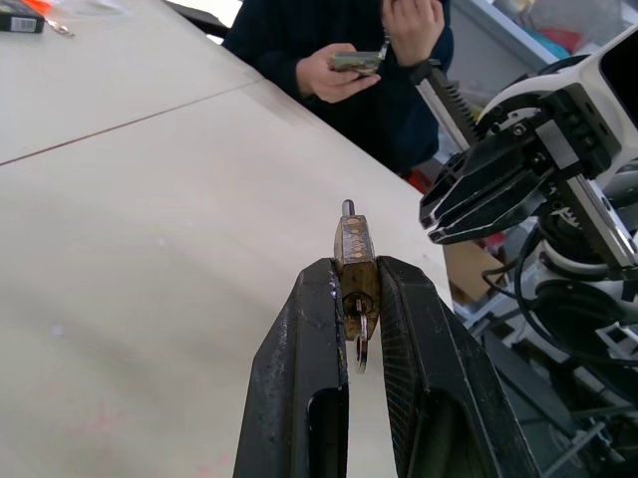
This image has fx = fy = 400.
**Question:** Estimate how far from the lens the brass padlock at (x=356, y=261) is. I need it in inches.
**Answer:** 3.7 inches.

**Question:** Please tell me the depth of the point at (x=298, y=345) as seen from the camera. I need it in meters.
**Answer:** 0.065 meters.

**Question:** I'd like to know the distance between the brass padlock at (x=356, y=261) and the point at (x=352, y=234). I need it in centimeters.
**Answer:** 1.4 centimeters.

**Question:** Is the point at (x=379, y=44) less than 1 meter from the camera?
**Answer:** Yes.

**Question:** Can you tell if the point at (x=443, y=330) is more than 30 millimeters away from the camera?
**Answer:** Yes.

